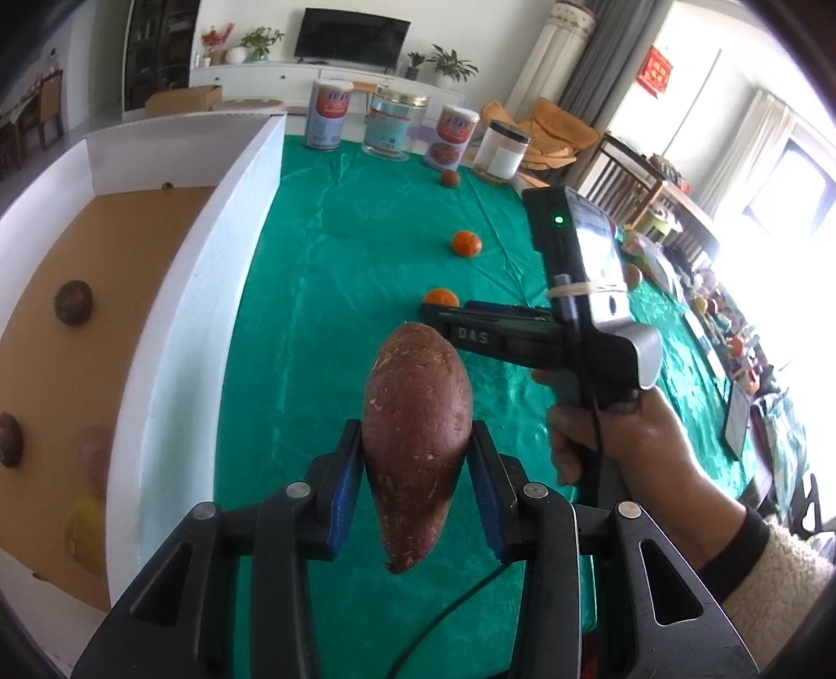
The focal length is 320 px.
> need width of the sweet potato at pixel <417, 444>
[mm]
around 34 millimeters
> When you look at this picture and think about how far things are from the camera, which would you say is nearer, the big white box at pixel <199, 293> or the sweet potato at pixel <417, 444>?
the sweet potato
